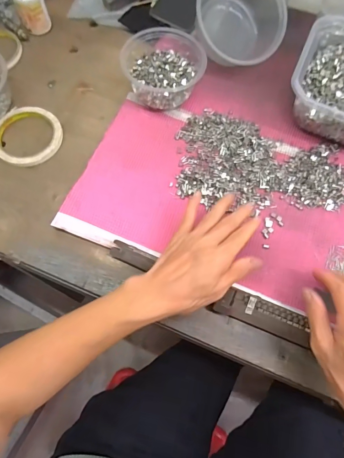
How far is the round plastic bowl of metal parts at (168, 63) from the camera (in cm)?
47.5
